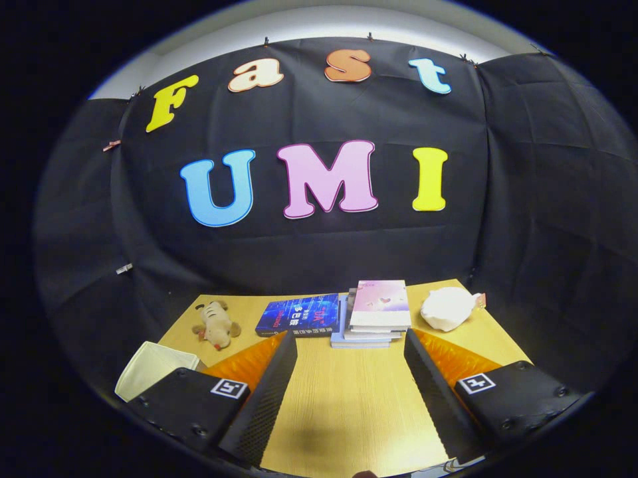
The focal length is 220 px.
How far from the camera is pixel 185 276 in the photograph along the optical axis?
3.093 ft

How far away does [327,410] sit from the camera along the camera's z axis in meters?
0.309

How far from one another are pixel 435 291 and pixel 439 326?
11.8 cm

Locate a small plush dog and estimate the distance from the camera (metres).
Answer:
(216, 324), 0.576 metres

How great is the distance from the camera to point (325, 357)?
47.8cm

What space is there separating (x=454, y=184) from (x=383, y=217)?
1.108 feet

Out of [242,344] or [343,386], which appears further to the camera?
[242,344]

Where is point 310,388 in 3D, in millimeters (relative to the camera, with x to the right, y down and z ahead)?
(-37, 381, 378)

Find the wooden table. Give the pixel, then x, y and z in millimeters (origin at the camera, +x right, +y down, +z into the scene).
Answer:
(345, 405), at (37, 390, 318)

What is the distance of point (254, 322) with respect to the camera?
66.3cm

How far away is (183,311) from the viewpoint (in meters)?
0.968

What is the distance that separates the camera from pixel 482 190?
0.709m

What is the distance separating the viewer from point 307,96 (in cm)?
64.4

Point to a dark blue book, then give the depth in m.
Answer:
[299,314], 0.609 m

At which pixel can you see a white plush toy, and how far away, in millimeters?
(448,309), 462 millimeters

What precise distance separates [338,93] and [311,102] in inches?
4.20

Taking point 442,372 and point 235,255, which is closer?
point 442,372

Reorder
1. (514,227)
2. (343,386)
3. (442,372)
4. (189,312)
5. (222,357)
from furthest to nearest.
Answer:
(189,312), (514,227), (222,357), (343,386), (442,372)

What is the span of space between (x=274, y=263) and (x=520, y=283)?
1.018 meters

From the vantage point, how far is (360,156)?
2.309ft

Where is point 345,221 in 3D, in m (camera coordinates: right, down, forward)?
(0.094, -0.074, 0.787)
